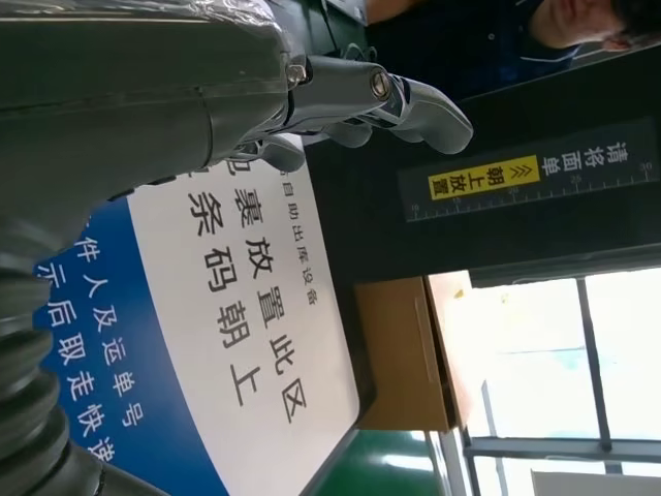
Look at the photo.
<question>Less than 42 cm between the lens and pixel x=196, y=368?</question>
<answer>Yes.</answer>
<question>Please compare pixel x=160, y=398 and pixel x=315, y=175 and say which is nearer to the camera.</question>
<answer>Pixel x=160, y=398.</answer>
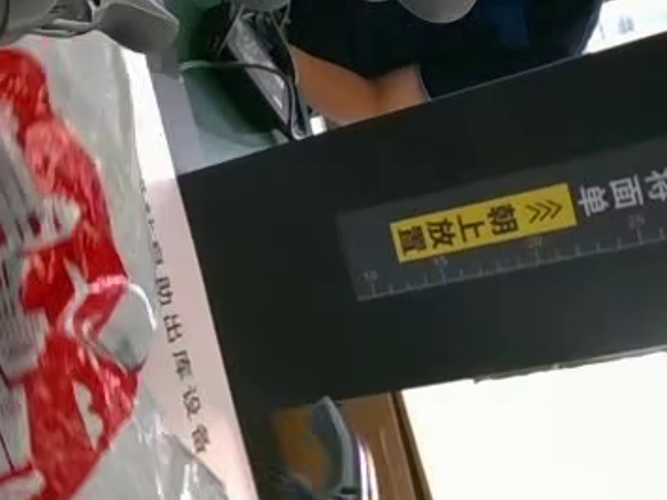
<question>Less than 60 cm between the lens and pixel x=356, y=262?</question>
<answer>Yes.</answer>
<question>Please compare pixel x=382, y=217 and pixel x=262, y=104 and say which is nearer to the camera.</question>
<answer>Pixel x=382, y=217.</answer>
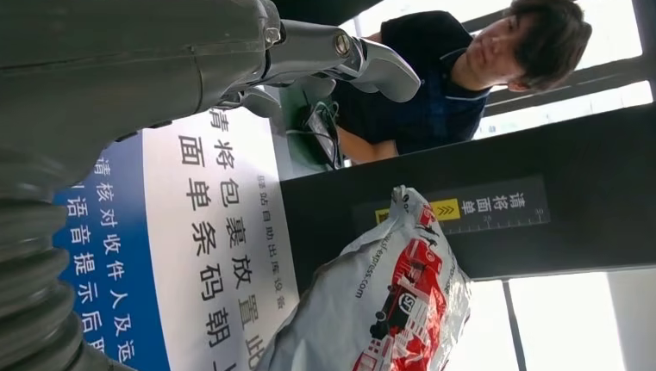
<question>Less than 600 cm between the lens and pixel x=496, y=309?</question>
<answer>Yes.</answer>
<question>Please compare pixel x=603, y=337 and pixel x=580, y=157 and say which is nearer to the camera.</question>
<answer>Pixel x=580, y=157.</answer>
